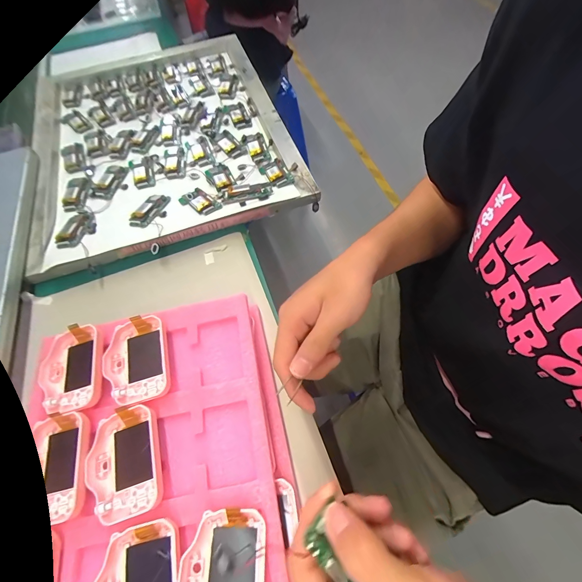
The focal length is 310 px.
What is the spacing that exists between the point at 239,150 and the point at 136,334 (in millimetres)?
345

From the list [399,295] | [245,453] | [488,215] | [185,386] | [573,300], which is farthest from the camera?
[399,295]

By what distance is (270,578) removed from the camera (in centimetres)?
23.1

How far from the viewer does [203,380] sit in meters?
0.307

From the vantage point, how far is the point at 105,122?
571 millimetres

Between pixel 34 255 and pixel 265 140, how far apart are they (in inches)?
15.09

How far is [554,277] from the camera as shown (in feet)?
0.654

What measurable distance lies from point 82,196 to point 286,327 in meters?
0.429

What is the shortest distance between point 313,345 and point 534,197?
189 mm

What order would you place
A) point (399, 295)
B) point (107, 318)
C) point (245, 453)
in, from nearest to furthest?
point (245, 453) < point (107, 318) < point (399, 295)

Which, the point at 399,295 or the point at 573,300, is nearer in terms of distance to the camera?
the point at 573,300

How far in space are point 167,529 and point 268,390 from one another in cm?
13.9

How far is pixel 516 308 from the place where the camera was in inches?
9.02

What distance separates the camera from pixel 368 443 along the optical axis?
451 millimetres

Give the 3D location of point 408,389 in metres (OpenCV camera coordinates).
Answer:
(0.162, 0.136, 0.427)

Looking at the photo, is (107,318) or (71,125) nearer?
(107,318)

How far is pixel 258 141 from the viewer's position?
1.712ft

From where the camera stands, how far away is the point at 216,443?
0.930 feet

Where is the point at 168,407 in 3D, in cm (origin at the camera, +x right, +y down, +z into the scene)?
(-11.6, 11.1, 29.3)

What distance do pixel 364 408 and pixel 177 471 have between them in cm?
32.9

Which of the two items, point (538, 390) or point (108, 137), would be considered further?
point (108, 137)

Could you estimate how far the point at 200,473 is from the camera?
26.9cm

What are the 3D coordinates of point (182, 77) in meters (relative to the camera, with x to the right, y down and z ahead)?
(-0.223, -0.437, 0.634)
